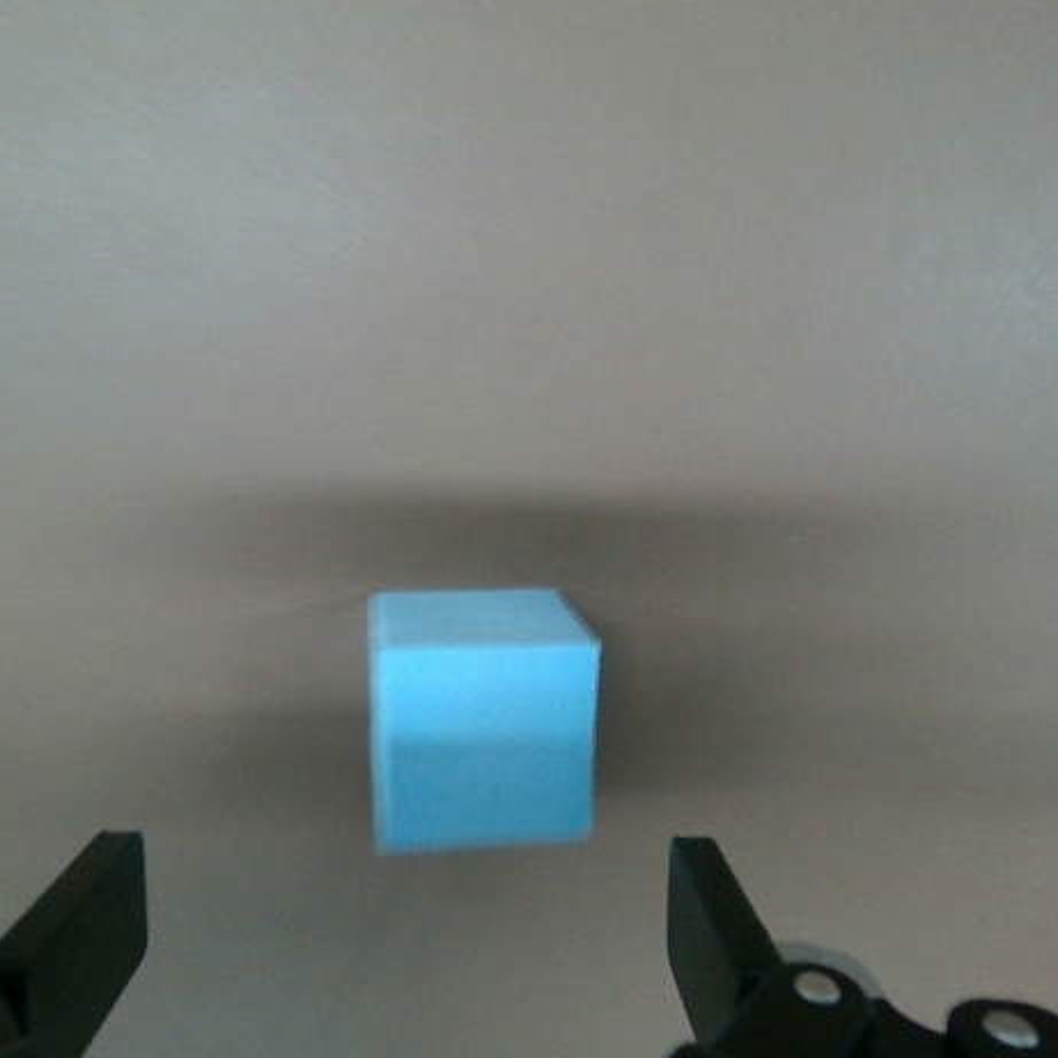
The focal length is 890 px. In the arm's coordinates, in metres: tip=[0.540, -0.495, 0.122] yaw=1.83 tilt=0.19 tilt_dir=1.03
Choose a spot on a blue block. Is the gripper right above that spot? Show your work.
Blue block: pixel (483, 673)
Going straight down, the gripper lands at: (392, 712)
Offset right in the image ≈ 0.023 m
Offset up in the image ≈ 0.008 m
Image right, in the arm's axes = (cos(yaw), sin(yaw)) = (cos(1.83), sin(1.83)) = (-0.256, 0.967)
Image up, in the arm's axes = (-sin(yaw), cos(yaw)) = (-0.967, -0.256)
Move = offset right × image right + offset up × image up = 0.023 × (-0.256, 0.967) + 0.008 × (-0.967, -0.256) = (-0.014, 0.020) m
Target = tip + move = (0.540, -0.495) + (-0.014, 0.020) = (0.526, -0.475) m
Length of the move = √((-0.014)² + 0.020²) = 0.024 m
Lined up (within 0.02 m)? 0.024 ≥ 0.02, so no
